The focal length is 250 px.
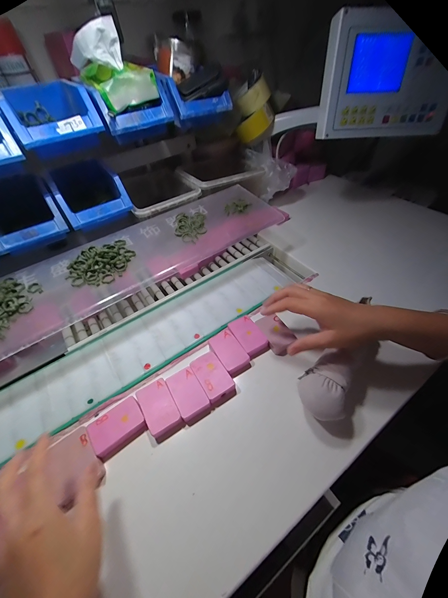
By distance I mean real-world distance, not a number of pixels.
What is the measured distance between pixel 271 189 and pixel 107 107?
41.7cm

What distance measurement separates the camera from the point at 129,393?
0.378m

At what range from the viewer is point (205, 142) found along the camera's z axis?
654mm

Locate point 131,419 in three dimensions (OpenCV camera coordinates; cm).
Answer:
(-12.9, 16.8, 34.2)

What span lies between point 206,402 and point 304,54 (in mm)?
1028

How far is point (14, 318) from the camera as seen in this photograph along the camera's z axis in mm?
364

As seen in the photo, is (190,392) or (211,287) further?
(211,287)

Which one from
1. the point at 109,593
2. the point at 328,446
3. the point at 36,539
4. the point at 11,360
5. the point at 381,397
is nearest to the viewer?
the point at 36,539

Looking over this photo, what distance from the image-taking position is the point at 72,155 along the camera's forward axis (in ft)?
1.703

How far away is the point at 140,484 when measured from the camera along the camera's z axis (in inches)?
12.11

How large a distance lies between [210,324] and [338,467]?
0.909 feet

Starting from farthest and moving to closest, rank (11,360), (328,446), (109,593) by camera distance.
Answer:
(11,360), (328,446), (109,593)

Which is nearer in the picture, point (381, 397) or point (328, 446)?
point (328, 446)

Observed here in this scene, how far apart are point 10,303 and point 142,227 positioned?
25.6cm

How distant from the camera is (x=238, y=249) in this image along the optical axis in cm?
60.4

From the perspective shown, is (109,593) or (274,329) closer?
(109,593)

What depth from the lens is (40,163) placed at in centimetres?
49.9

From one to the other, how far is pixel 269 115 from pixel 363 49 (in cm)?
21.1

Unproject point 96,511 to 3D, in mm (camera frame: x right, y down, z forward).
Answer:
(-124, 206, 238)

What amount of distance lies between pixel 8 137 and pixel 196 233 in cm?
30.7

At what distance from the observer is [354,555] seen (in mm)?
237

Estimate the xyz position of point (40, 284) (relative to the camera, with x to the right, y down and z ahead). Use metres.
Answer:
(-0.303, -0.023, 0.405)

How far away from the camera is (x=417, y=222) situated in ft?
2.359
